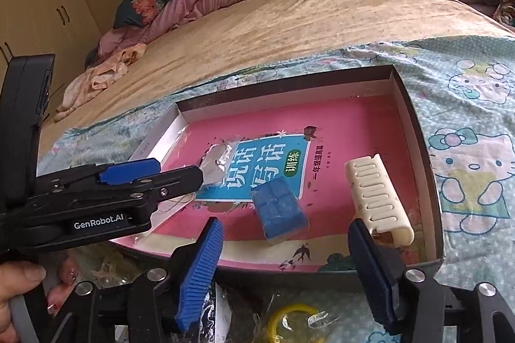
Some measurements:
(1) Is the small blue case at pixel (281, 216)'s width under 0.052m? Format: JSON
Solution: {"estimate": true}
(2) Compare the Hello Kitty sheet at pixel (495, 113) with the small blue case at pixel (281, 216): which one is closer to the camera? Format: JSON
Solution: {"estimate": "small blue case"}
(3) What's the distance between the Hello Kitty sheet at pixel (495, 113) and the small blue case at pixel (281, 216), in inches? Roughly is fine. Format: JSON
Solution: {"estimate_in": 9}
